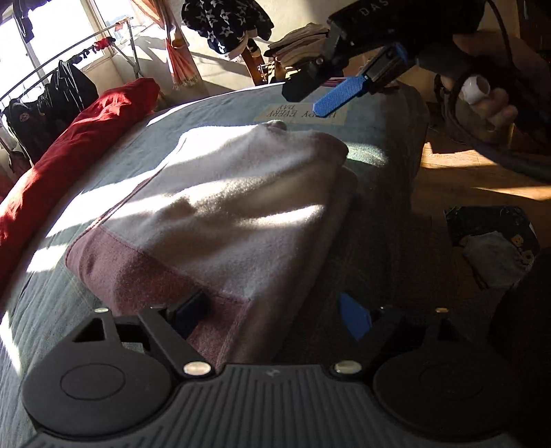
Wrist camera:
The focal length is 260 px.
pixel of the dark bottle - not in frame
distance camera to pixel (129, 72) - 190.6 centimeters
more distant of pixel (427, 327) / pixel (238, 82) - pixel (238, 82)
